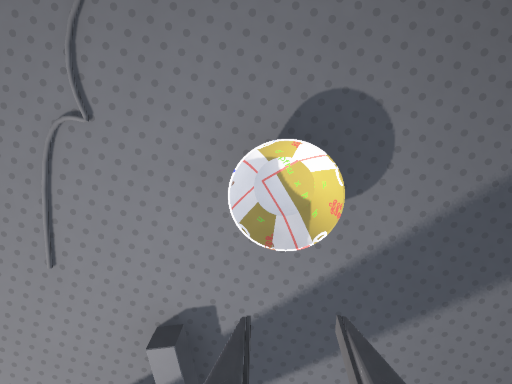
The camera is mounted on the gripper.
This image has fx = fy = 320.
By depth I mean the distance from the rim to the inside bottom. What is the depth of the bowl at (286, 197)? 3 cm.
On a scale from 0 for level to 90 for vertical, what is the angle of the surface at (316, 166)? 60°.
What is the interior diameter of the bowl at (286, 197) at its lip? 9 cm.
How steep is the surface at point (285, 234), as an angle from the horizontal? 62°.
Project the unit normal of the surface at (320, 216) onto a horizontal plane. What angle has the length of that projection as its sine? 62°.
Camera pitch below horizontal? 75°.
